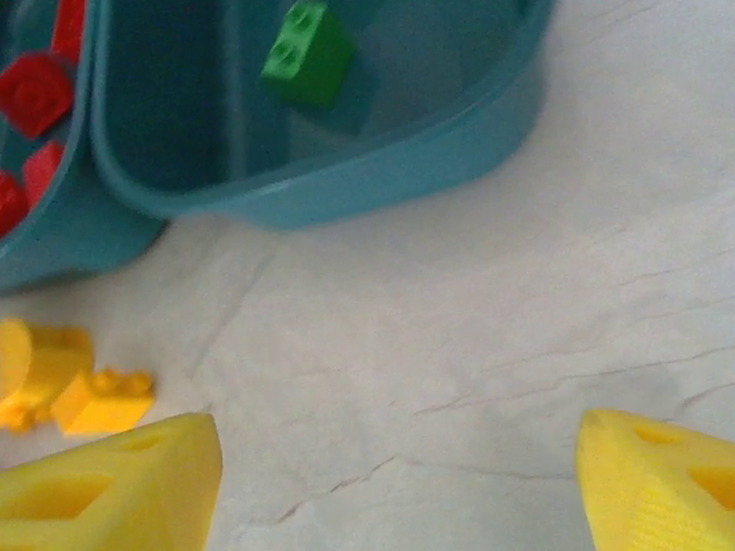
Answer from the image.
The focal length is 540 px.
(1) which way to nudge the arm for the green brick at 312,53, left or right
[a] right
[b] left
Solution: b
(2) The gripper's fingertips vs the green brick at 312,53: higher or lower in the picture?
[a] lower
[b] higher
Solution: a
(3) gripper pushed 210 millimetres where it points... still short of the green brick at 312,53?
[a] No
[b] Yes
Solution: a
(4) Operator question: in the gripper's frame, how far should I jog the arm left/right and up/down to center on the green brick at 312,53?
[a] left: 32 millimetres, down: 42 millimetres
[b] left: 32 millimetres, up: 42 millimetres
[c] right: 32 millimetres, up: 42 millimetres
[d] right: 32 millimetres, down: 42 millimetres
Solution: b
